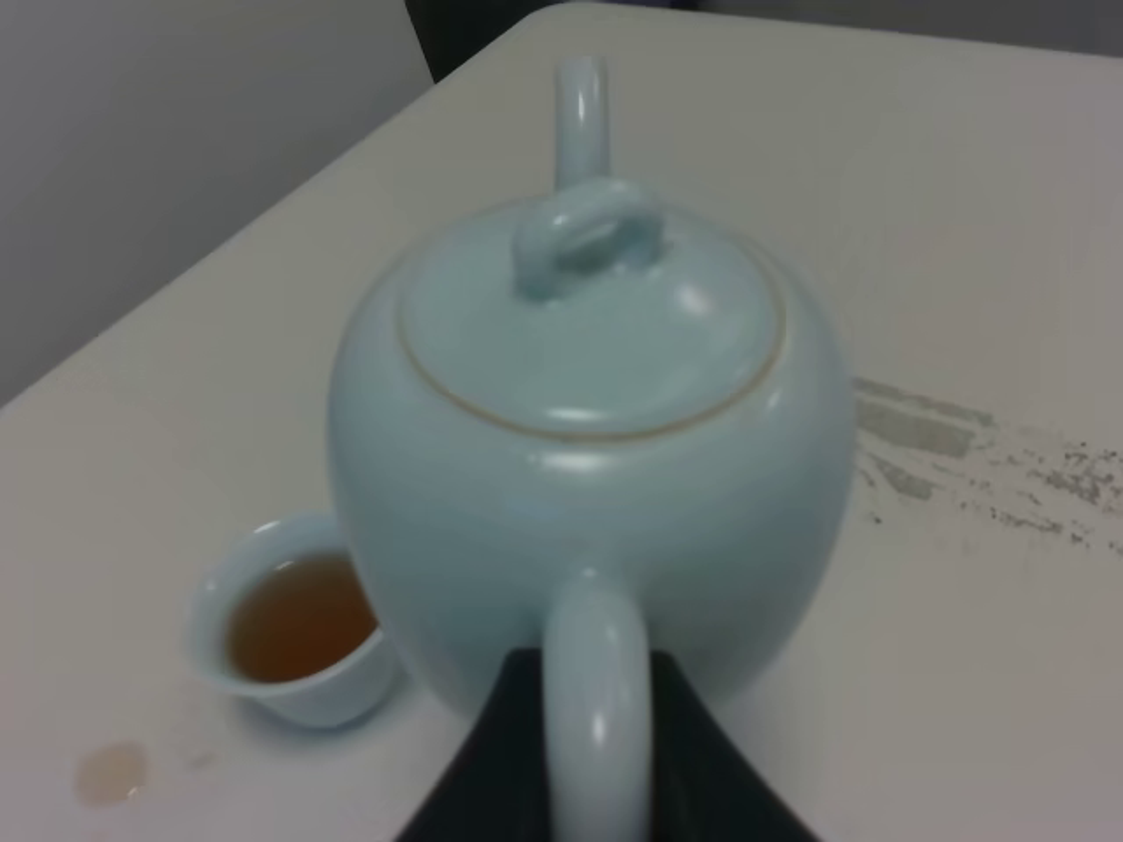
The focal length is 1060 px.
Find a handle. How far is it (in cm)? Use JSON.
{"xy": [597, 730], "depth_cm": 9.1}
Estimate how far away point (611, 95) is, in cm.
54.0
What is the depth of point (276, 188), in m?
0.67
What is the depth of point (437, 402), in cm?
12.7
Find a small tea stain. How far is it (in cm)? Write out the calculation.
Pixel: (114, 770)
Opposite edges: (73, 785), (146, 764)
Apparent size = sqrt((146 - 73)**2 + (785 - 764)**2) = 76 px
True size ~ 2.0 cm
Depth = focal length * true size / apparent size = 1060 * 2.0 / 76 = 27.9 cm
